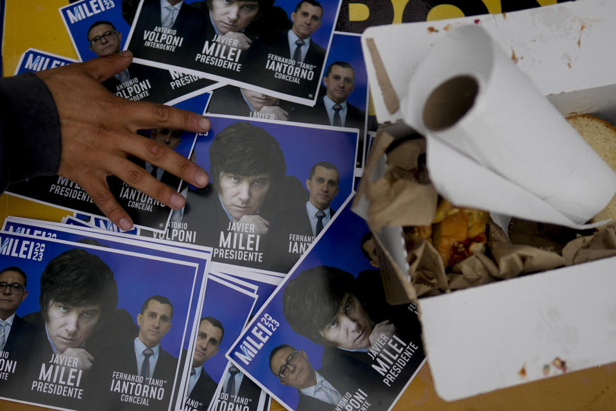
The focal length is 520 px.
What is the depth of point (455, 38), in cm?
32.7
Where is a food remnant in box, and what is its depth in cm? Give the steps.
Location: (458, 232)
Edges: (452, 265), (462, 208)
Size in pixels = √((462 - 452)² + (265 - 208)²) = 58 px
True size ≈ 4.4 cm
Depth = focal length × true size / size in pixels = 520 × 4.4 / 58 = 39.4 cm
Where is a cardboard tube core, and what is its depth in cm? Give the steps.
Location: (450, 102)
Edges: (425, 126), (474, 78)
Size in pixels = √((474 - 425)² + (126 - 78)²) = 69 px
True size ≈ 4.5 cm
Depth = focal length × true size / size in pixels = 520 × 4.5 / 69 = 33.9 cm
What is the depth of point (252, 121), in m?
0.529
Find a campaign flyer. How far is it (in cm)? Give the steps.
Location: (266, 190)
Edges: (141, 234), (357, 136)
Size in pixels = √((357 - 141)² + (234 - 136)²) = 237 px
True size ≈ 24.0 cm
Depth = focal length × true size / size in pixels = 520 × 24.0 / 237 = 52.7 cm
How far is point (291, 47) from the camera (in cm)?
53.8
